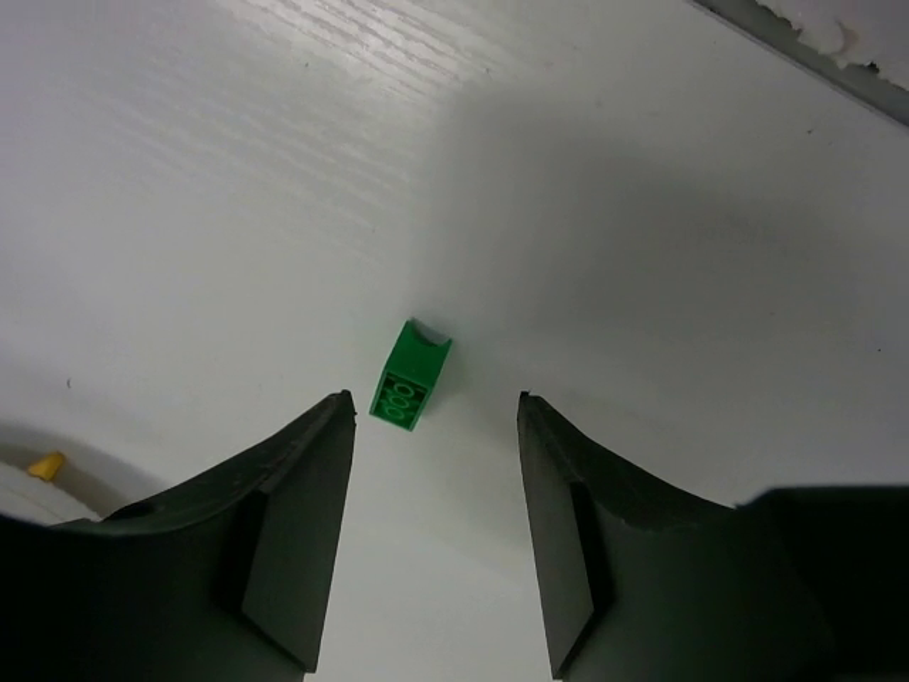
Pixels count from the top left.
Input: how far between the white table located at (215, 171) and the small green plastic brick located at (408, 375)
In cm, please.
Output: 8.0
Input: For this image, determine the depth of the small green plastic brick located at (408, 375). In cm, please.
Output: 16.0
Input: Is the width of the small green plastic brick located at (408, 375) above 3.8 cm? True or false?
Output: false
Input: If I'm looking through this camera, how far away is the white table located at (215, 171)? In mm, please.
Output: 158
